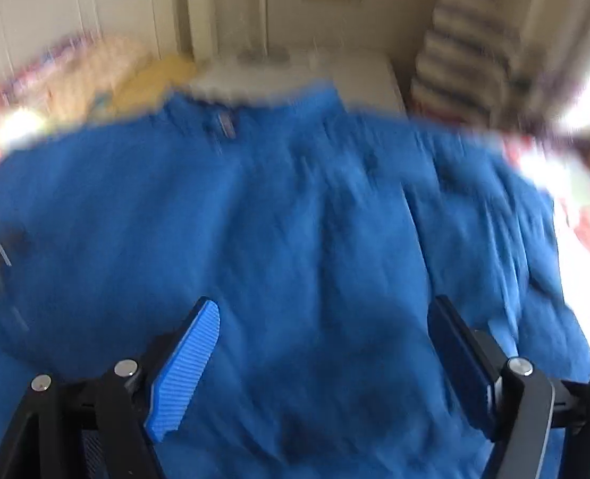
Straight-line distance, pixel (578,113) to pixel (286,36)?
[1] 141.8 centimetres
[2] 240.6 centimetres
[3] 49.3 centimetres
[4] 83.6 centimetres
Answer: 4
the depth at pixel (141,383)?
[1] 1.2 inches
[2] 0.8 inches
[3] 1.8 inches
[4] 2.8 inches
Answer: 4
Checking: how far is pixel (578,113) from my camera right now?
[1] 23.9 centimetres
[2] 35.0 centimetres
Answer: 1
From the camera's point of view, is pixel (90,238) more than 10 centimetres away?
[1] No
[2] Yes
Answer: 2
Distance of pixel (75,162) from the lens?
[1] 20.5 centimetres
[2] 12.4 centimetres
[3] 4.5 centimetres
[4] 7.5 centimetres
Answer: 1
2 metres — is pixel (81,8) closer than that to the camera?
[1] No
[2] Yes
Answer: 2
